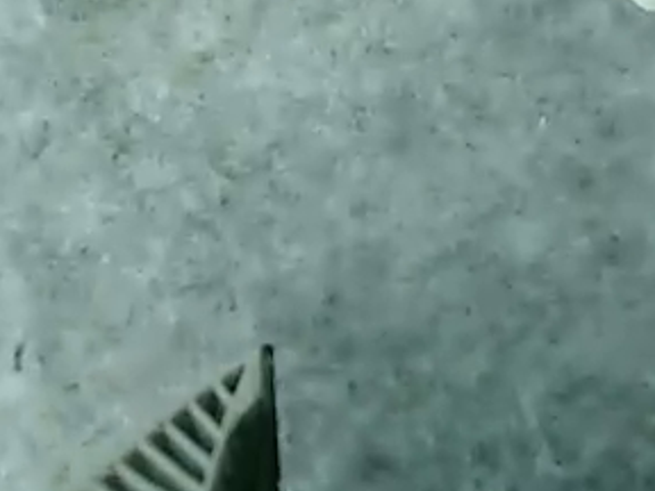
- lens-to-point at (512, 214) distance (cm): 15.4
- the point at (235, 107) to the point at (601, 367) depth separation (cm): 2.3
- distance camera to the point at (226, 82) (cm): 17.1
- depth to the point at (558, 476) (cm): 14.4
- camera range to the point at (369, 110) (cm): 16.4
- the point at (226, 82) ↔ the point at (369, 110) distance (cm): 2.5
